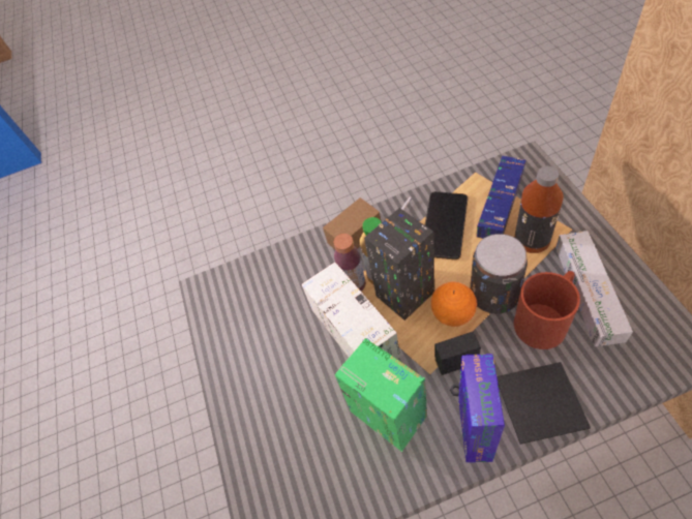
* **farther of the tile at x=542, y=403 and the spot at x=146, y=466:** spot at x=146, y=466
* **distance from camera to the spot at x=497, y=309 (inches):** 34
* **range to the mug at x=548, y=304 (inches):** 34
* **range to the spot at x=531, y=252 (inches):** 37
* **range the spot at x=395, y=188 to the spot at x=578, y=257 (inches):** 41
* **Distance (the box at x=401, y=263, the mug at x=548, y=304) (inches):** 11
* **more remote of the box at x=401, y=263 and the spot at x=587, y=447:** spot at x=587, y=447
